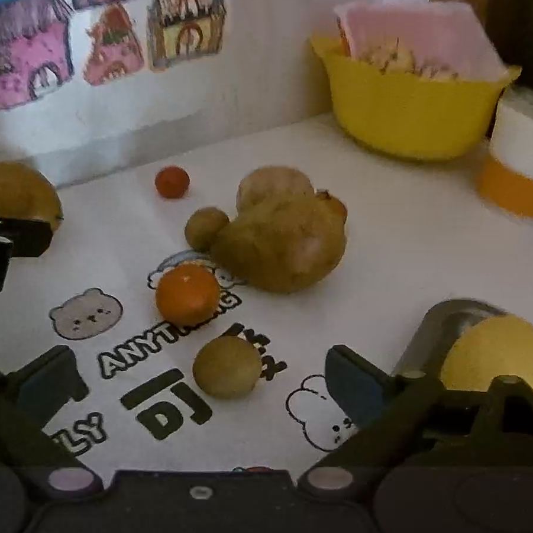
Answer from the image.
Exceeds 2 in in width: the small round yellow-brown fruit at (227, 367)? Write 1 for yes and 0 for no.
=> 0
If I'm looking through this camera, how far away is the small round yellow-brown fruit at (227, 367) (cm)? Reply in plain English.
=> From the viewpoint of this photo, the small round yellow-brown fruit at (227, 367) is 18.0 cm away.
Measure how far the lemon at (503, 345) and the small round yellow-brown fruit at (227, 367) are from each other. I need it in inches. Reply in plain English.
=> The segment joining the lemon at (503, 345) and the small round yellow-brown fruit at (227, 367) has a length of 4.7 in.
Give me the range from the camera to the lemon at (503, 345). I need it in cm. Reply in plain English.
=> The lemon at (503, 345) has a depth from the camera of 14.9 cm.
